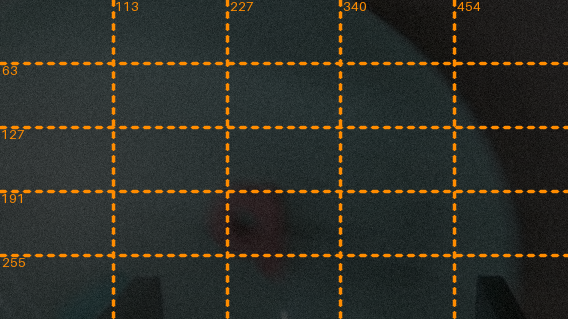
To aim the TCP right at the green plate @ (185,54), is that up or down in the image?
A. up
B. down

A

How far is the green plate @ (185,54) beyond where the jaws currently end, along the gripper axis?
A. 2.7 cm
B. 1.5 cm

B

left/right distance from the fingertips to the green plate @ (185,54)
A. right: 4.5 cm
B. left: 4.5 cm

B

